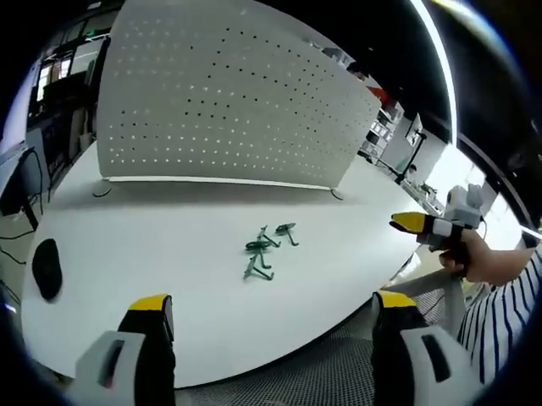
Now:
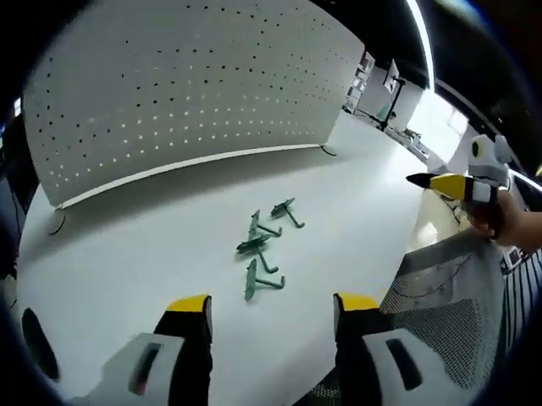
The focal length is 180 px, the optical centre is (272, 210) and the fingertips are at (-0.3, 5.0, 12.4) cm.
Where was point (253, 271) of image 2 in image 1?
[253, 262]
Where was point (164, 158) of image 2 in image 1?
[197, 171]
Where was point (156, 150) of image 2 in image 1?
[189, 162]
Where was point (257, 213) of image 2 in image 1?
[265, 227]
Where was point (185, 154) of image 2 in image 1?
[213, 172]
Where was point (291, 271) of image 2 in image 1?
[281, 271]
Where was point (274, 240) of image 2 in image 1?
[274, 249]
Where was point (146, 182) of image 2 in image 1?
[182, 185]
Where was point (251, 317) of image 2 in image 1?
[243, 292]
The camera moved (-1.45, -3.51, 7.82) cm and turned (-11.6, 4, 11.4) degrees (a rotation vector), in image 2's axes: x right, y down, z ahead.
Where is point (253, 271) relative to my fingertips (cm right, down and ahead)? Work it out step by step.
In image 1: (253, 262)
Lens distortion: small
Corrected for the turn = (253, 262) rotated by (11.6, -4, -11.4) degrees = (248, 229)
Parallax in y = 229 - 271 = -42 px
Pixels from centre = 229 - 210 = 19 px
Depth = (focal length * move down - pixels from centre * move ahead) / parallax = (180 * (-3.51) - 19 * 7.82) / (-42) = (-631.8 - 148.58) / (-42) = -780.38 / (-42) = 18.6 cm
Right of the camera ~ -2.0 cm
Down from the camera ~ 6.6 cm
Offset = (right, down, depth) - fingertips = (-2.0, 6.6, 18.6) - (-0.3, 5.0, 12.4) = (-1.7, 1.6, 6.2) cm
Between the fingers? no
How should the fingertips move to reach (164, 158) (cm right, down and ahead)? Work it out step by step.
In image 1: (197, 171)
Lens distortion: too large to triangulate
Depth by eye ~ 25.6 cm
Right of the camera ~ -18.3 cm
Down from the camera ~ -8.9 cm
Offset = (right, down, depth) - fingertips = (-18.3, -8.9, 25.6) - (-0.3, 5.0, 12.4) = (-18.0, -13.9, 13.2) cm
Between the fingers? no
